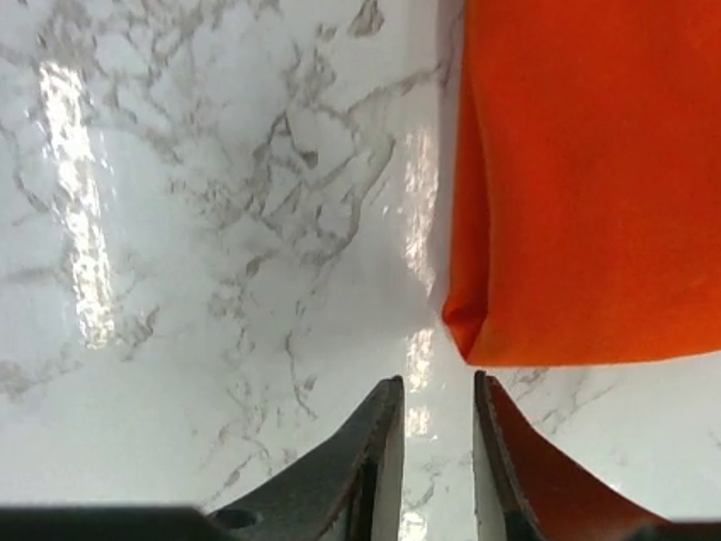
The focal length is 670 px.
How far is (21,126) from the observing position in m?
0.14

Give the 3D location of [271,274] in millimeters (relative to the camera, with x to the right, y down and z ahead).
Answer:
(-20, 1, 157)

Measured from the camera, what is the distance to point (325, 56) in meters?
0.14

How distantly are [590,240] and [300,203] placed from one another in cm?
6.4

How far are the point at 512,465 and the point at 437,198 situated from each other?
0.263 feet

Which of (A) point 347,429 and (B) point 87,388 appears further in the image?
(B) point 87,388

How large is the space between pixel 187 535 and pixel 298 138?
11.8 centimetres

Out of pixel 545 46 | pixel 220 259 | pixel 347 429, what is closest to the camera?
pixel 347 429

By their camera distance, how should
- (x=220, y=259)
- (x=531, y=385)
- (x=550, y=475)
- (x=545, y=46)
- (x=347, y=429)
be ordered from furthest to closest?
1. (x=531, y=385)
2. (x=220, y=259)
3. (x=545, y=46)
4. (x=347, y=429)
5. (x=550, y=475)

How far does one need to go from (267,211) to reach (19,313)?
0.06 m

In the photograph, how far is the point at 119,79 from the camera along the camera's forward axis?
139 mm

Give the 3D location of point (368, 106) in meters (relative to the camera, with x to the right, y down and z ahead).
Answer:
(0.002, -0.036, 0.149)

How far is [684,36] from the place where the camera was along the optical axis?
5.18 inches

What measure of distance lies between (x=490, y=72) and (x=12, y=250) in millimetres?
104

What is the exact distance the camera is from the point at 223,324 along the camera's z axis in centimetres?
15.8

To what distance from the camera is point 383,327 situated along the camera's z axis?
0.544 ft

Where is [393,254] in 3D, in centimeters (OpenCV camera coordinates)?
(0.8, -0.4, 16.0)

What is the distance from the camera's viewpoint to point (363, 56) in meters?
0.14

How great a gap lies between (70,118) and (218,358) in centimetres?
5.9

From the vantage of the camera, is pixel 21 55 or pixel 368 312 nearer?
pixel 21 55

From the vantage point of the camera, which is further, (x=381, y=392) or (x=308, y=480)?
(x=381, y=392)

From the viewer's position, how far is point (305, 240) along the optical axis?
156mm

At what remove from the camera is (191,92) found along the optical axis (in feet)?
0.47
